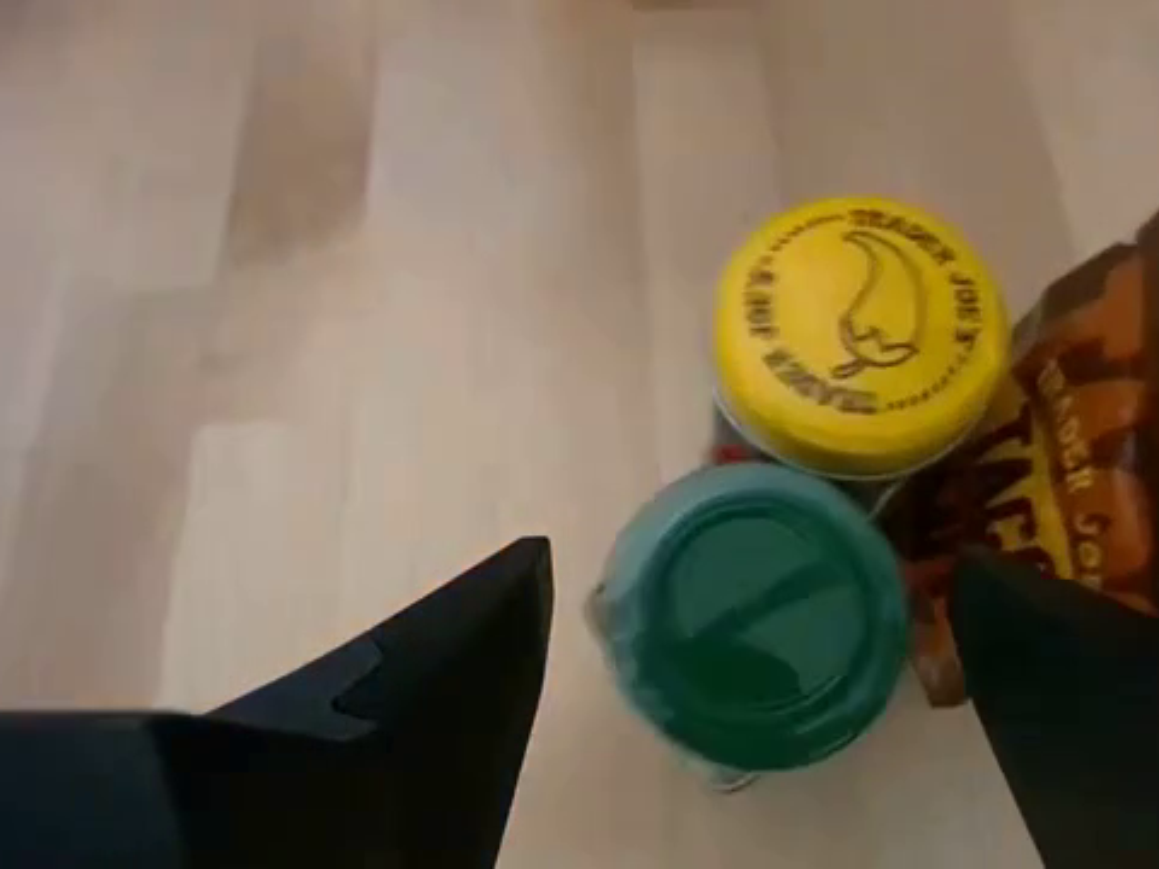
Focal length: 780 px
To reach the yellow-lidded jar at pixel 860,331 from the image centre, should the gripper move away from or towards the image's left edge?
away from
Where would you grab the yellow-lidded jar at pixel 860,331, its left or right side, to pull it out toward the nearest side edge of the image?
right
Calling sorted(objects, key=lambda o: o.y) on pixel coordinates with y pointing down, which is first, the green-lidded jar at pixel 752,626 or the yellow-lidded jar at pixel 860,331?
the yellow-lidded jar
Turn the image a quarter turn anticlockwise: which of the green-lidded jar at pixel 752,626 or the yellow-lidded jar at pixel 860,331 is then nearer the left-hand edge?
the yellow-lidded jar
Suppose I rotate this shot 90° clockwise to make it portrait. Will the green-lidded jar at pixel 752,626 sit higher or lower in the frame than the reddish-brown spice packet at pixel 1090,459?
higher
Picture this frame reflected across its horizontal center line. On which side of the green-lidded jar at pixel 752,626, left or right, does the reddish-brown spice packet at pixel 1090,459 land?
right
